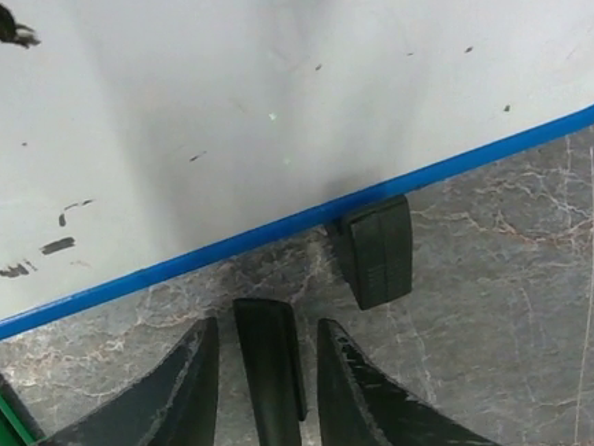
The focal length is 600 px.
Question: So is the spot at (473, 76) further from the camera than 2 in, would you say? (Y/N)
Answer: Y

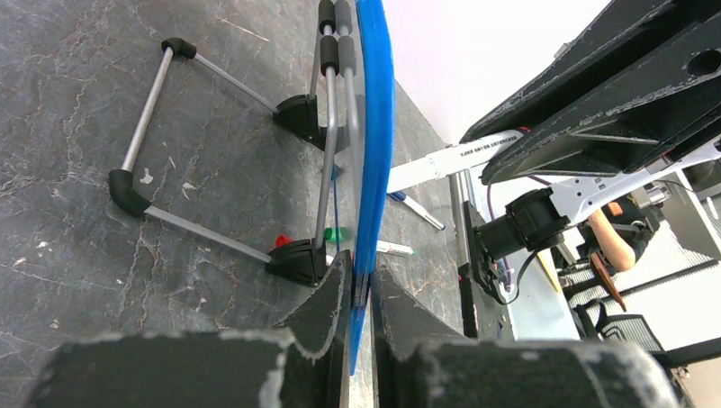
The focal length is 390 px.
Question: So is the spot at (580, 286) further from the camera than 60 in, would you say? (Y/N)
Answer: Y

